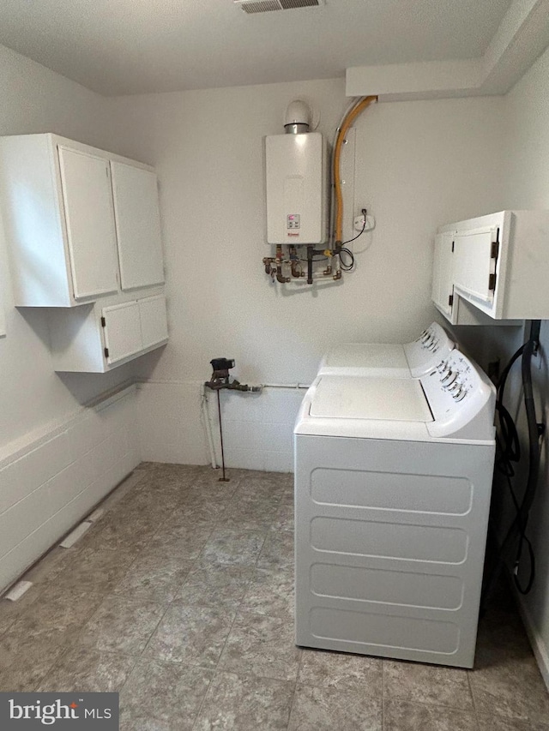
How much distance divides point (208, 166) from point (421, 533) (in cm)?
254

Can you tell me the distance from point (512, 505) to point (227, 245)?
2249 mm

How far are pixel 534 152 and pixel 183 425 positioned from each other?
2676 mm

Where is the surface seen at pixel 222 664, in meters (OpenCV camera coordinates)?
(-0.20, 1.16, 1.90)

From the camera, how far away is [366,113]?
2912 millimetres

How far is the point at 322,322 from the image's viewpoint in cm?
324

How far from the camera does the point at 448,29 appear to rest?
2209 mm

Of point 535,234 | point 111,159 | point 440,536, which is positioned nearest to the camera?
point 535,234

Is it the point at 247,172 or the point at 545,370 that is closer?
the point at 545,370

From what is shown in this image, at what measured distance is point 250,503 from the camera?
3098 millimetres

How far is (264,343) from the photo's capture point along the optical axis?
3.35 metres

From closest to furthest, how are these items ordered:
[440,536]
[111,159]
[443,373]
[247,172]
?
[440,536], [443,373], [111,159], [247,172]

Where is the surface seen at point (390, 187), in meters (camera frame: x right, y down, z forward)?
(0.71, -1.09, 2.99)

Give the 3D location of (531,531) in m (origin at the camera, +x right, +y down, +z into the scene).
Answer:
(1.06, 0.69, 2.04)

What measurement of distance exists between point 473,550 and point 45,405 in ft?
7.12

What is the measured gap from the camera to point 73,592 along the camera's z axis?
2.32 meters

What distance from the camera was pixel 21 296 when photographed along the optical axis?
2359 millimetres

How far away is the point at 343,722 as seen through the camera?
1.67 m

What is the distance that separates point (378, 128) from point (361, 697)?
2.86 meters

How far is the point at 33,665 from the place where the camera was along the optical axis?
1.91 m

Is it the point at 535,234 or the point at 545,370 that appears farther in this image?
the point at 545,370

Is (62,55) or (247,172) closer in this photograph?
(62,55)

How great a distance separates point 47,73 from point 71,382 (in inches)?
65.0
